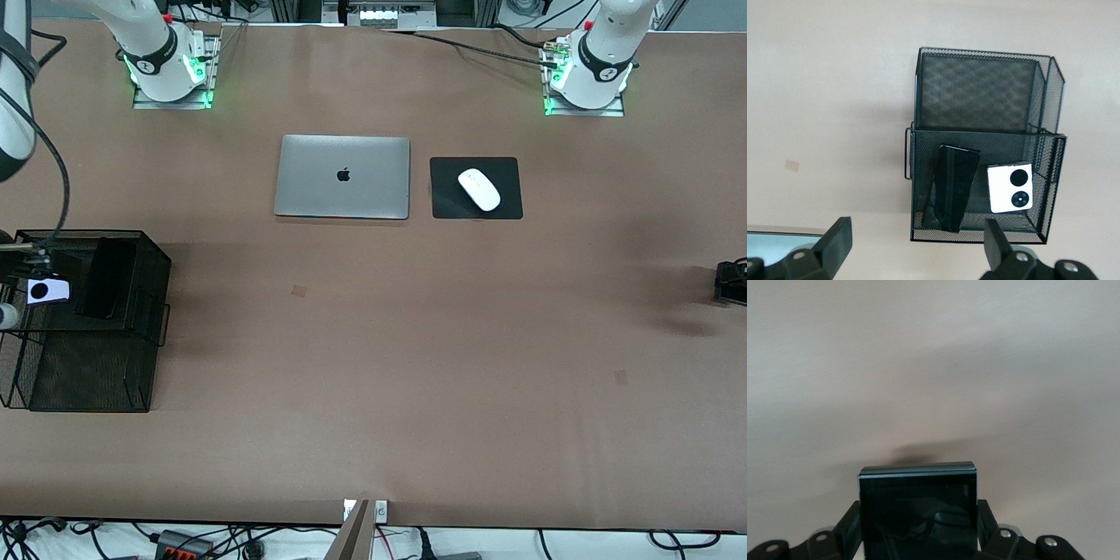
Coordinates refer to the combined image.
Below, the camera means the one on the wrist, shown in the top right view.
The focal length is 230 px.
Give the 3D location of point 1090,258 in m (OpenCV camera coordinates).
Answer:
(0.416, 0.313, 0.598)

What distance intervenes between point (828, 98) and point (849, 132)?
0.085m

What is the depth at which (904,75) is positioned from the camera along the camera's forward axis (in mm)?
475

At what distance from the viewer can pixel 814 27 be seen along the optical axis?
1.473 feet

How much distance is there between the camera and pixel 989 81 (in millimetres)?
482

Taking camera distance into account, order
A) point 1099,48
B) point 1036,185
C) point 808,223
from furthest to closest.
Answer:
point 808,223
point 1099,48
point 1036,185

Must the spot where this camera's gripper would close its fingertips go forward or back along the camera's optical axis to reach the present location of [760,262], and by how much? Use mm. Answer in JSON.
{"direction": "back", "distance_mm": 55}

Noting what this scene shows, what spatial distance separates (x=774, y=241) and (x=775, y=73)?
1.313 ft

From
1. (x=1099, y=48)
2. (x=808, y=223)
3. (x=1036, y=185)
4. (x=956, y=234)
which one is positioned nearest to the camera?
(x=956, y=234)

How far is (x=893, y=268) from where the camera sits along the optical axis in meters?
0.585

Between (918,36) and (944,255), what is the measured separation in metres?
0.528

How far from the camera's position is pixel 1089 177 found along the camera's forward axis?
1.789ft

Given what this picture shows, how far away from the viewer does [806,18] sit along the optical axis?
0.445m

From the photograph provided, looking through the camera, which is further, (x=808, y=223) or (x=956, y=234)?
(x=808, y=223)

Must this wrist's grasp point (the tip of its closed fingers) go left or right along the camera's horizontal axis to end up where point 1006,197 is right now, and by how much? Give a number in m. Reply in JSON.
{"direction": "right", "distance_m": 0.135}

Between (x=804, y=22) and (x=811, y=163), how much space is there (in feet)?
0.966

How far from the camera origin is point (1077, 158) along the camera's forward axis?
1.748ft

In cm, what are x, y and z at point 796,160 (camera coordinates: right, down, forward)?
(-31.6, 4.5, 51.0)

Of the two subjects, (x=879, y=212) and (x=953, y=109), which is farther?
(x=879, y=212)

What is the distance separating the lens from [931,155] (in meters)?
0.385

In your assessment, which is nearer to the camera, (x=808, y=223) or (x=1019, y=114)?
(x=1019, y=114)

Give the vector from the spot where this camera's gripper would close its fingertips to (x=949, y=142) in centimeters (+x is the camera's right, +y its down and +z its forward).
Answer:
(3.5, -5.7, 21.8)

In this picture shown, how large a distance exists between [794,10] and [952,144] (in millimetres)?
407

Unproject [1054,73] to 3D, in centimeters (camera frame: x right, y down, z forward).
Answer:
(21.3, -12.1, 39.9)

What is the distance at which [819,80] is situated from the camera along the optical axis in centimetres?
47.2

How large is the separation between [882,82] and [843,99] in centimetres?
9.2

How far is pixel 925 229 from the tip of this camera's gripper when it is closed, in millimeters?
272
